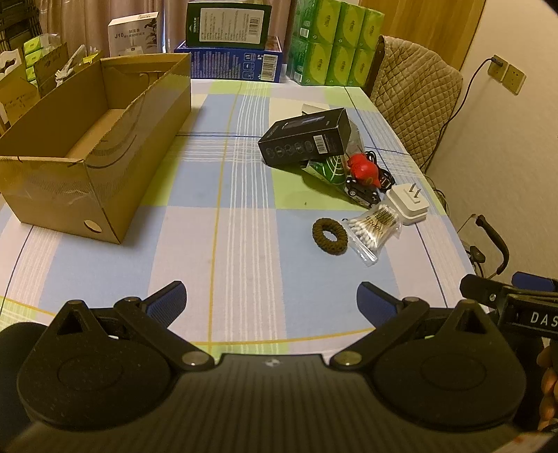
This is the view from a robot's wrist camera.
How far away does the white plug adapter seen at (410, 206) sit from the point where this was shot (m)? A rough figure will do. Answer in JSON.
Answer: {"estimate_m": 0.35}
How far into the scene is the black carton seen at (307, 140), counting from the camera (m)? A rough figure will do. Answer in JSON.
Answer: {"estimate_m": 0.35}
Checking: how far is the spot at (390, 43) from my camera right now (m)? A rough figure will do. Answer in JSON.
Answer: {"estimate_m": 0.62}
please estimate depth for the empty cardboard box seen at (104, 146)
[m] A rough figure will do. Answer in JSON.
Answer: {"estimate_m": 0.21}
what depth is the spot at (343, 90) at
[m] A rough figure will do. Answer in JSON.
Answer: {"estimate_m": 0.67}
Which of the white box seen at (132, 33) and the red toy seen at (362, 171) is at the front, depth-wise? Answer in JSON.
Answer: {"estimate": "red toy"}
